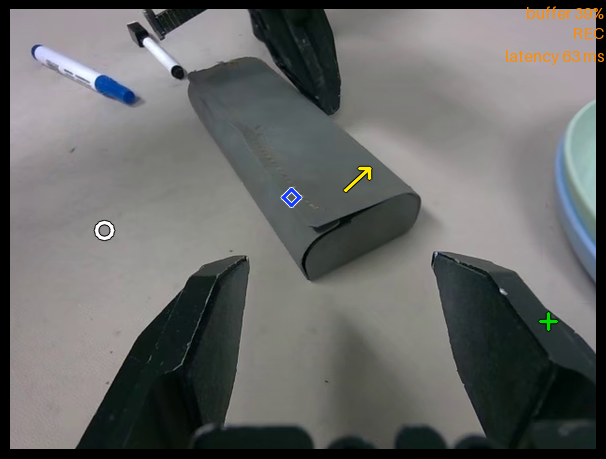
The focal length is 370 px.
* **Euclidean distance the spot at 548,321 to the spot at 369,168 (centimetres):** 10.7
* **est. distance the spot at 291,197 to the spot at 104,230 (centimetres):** 10.5
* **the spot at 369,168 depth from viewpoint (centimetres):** 16.4
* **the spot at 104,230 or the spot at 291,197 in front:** spot at 291,197
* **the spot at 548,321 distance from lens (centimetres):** 6.7
